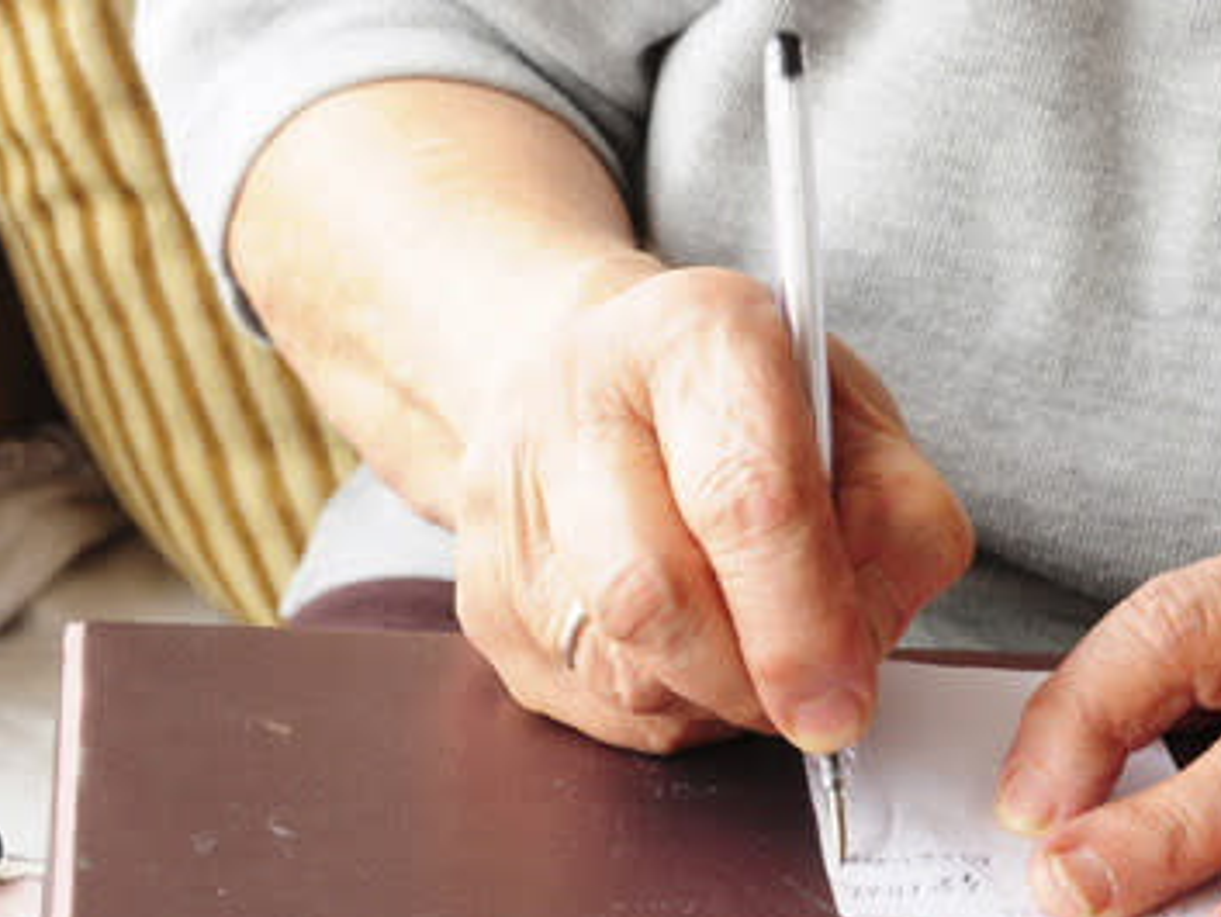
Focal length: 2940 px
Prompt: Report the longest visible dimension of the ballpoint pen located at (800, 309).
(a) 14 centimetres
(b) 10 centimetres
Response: a

